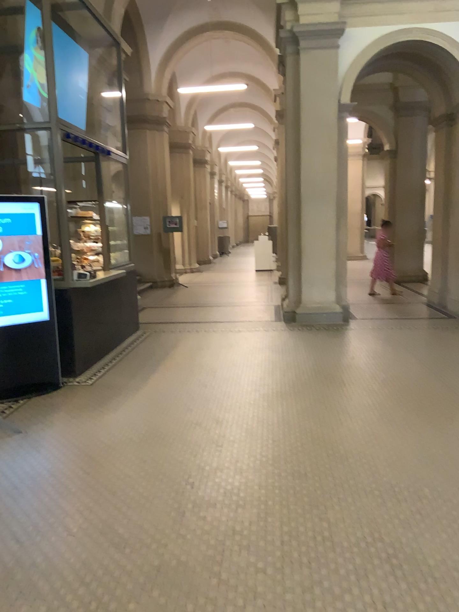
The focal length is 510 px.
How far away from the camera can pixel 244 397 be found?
14.6 ft

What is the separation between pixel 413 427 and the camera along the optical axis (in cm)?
368

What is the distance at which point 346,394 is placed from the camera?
442cm

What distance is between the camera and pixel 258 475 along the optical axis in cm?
305

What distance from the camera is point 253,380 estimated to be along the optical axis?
4910 millimetres

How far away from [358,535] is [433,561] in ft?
1.12

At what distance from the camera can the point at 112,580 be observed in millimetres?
2182

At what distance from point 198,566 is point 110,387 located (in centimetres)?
280

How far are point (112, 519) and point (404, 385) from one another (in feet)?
9.67

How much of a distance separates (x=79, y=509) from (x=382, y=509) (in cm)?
161

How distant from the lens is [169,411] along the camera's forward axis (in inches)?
164

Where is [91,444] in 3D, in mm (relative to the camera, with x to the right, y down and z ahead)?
(-975, 981, 3562)

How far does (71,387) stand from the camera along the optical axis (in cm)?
490

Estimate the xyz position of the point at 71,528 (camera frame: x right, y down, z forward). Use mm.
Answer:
(-801, 1131, 2572)

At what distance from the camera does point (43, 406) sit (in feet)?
14.4

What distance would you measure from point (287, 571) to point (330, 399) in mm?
2229

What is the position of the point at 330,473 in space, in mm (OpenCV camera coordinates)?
(595, 1013, 3053)
